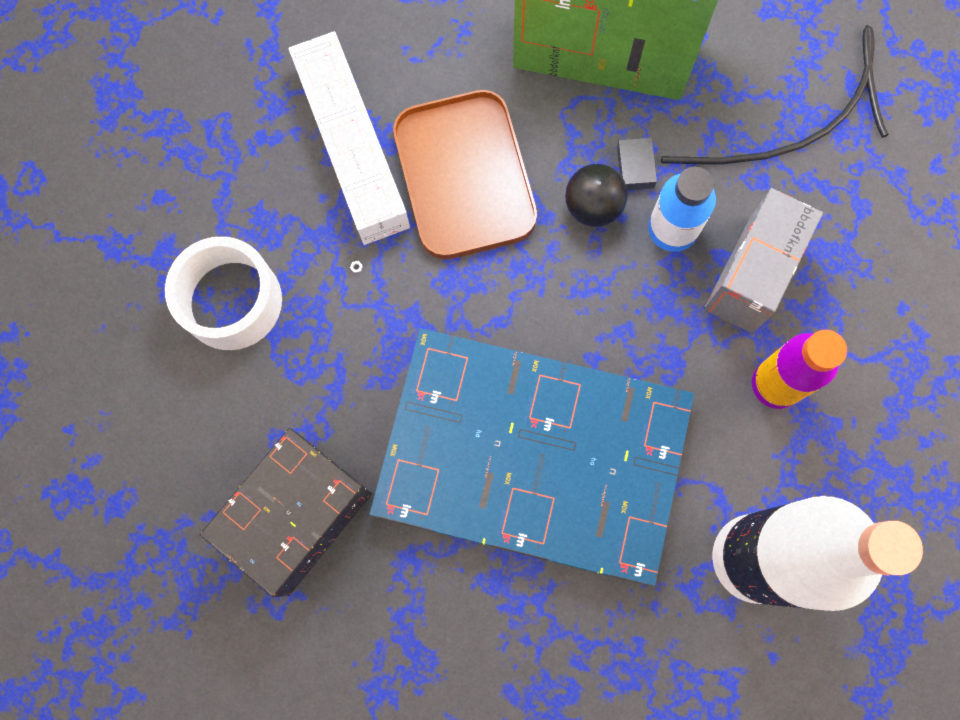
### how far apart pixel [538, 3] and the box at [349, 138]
About 206 mm

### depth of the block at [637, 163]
About 901 mm

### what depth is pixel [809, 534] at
About 626 mm

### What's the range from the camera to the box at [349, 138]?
About 885 mm

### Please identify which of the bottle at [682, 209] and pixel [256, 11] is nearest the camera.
The bottle at [682, 209]

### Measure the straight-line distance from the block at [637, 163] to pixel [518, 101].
About 133 mm

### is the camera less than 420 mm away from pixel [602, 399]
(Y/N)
N

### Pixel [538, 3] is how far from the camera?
About 829 mm

